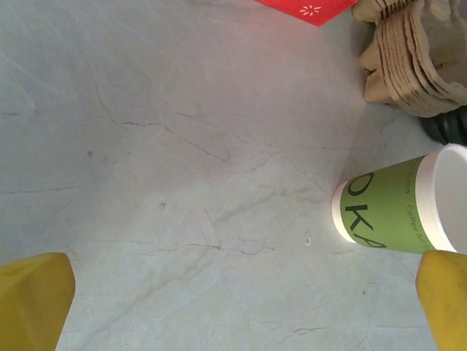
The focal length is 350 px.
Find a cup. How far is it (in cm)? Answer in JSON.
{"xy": [430, 201], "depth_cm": 23.7}
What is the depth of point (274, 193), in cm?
30.3
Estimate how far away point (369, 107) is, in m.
0.399
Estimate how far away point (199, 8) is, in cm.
30.8
